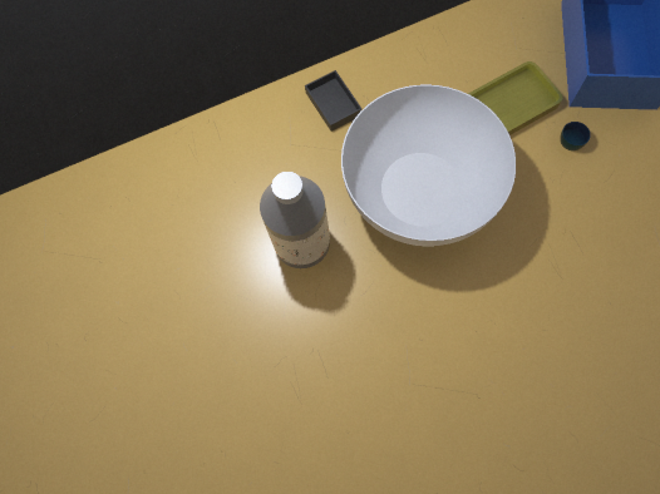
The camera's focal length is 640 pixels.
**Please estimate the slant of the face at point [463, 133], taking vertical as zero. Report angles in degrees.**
36

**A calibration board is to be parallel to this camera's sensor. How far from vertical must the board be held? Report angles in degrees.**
71

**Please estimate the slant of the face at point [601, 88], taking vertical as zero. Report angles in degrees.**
0

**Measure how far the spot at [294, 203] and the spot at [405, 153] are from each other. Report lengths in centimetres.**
23.1

